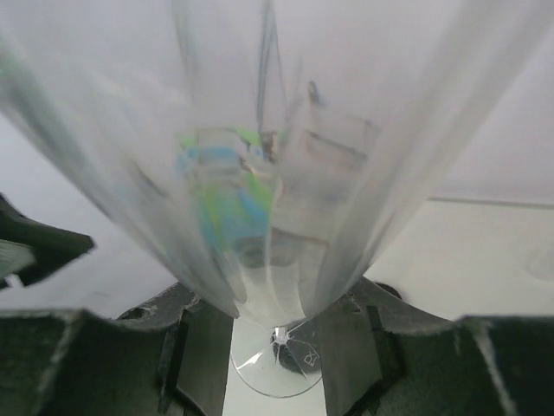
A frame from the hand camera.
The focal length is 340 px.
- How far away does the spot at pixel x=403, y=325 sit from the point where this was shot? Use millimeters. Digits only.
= 63
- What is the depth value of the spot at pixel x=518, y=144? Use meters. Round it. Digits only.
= 0.60
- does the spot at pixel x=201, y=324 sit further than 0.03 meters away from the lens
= Yes.
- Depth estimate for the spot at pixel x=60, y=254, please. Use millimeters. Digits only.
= 313
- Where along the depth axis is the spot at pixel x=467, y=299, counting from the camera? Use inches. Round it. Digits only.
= 20
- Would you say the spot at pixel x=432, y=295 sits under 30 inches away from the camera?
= Yes.
